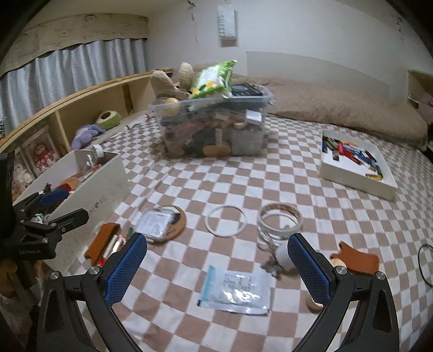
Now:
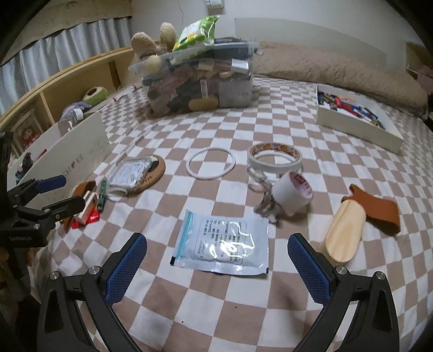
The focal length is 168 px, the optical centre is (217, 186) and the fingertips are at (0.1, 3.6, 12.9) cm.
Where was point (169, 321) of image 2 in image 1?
[196, 345]
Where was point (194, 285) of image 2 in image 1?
[215, 320]
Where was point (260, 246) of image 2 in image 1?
[264, 294]
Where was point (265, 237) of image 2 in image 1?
[268, 287]
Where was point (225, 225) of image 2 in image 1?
[239, 278]
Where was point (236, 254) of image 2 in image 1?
[247, 299]
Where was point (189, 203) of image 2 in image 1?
[210, 258]
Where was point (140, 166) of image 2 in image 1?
[163, 217]
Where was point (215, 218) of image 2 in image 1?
[231, 273]
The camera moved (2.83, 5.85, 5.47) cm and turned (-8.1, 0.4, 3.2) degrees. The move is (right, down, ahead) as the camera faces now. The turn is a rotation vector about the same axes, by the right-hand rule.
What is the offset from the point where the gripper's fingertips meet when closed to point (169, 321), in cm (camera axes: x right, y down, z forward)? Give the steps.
Same point in image 1: (196, 345)
Lens distortion: too large to triangulate
Depth by eye ~ 11.4 cm
Right of the camera ~ -4.6 cm
Down from the camera ~ 12.7 cm
From the fingertips = (right, down, depth) - fingertips = (-4.6, 12.7, 11.4) - (0.1, 3.6, 12.9) = (-4.7, 9.1, -1.5) cm
Between the fingers? no
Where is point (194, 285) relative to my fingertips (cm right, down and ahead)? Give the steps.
Same point in image 1: (215, 320)
Lens distortion: too large to triangulate
Depth by eye ~ 14.3 cm
Right of the camera ~ -2.3 cm
Down from the camera ~ 9.7 cm
From the fingertips = (right, down, depth) - fingertips = (-2.3, 9.7, 14.3) - (0.1, 3.6, 12.9) = (-2.4, 6.1, 1.4) cm
Between the fingers? no
